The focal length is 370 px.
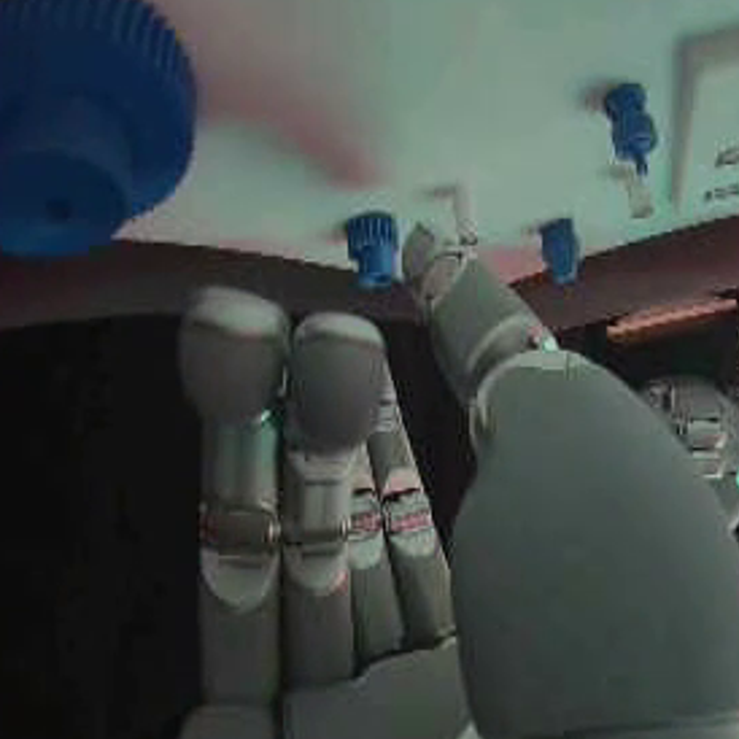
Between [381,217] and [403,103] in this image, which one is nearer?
[403,103]

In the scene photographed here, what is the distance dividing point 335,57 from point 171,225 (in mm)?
83

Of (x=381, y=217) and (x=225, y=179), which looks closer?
(x=225, y=179)

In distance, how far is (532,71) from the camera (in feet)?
0.27

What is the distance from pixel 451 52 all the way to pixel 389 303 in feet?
0.73

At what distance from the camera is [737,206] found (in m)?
0.12

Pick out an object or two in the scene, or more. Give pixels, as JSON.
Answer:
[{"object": "blue toothed gear", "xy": [66, 109]}]

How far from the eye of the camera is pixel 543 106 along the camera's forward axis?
0.305ft

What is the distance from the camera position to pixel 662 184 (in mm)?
127

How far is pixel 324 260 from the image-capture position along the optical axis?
184 mm

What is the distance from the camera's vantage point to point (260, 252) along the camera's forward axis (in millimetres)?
165

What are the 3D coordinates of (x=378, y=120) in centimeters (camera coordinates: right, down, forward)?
(0.0, -5.8, 9.9)

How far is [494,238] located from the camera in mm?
187

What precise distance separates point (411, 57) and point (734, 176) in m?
0.15

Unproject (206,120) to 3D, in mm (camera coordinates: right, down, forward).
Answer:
(-45, -52, 87)

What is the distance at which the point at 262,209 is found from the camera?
13.3cm

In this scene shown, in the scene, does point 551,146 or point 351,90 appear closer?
point 351,90
